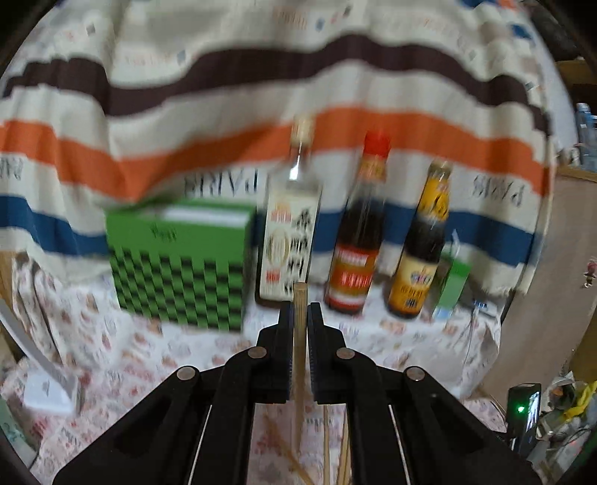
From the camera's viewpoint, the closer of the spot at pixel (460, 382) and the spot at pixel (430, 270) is the spot at pixel (430, 270).
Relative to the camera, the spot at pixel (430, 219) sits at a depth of 11 in.
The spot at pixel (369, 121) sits 11 in from the camera.
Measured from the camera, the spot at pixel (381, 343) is 12 in away.
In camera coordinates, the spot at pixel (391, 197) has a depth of 12 in.
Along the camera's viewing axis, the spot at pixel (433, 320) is 13 in out.
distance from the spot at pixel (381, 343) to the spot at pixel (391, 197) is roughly 9 in
